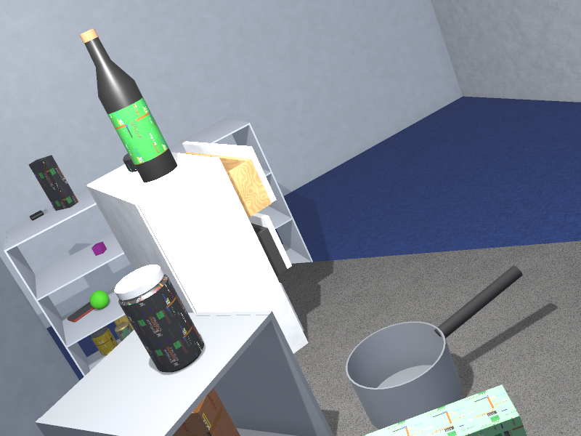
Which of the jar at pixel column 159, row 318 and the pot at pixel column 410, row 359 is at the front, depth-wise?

jar

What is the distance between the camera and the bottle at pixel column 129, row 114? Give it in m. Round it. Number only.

1.3

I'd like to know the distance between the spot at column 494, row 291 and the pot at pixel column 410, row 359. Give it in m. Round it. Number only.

0.2

